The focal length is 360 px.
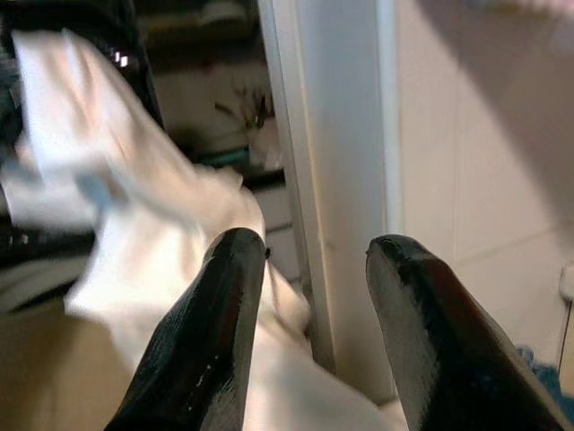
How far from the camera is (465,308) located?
65mm

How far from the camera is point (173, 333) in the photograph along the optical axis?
6.0cm

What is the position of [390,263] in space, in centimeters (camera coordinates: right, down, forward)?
(2.4, 1.2, 8.4)

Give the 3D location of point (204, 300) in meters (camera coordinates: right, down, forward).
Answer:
(-0.015, 0.016, 0.065)

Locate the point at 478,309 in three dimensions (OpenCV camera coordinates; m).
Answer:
(0.034, 0.018, 0.065)

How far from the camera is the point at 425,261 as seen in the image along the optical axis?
7.8 centimetres

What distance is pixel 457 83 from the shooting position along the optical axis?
0.950 feet

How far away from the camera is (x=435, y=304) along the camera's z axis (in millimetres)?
66

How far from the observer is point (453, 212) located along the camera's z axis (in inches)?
12.98

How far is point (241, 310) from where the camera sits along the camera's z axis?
6.7 centimetres

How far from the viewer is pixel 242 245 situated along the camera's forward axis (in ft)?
0.282

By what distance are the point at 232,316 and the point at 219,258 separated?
1.8 centimetres

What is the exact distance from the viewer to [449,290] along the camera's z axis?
0.069m
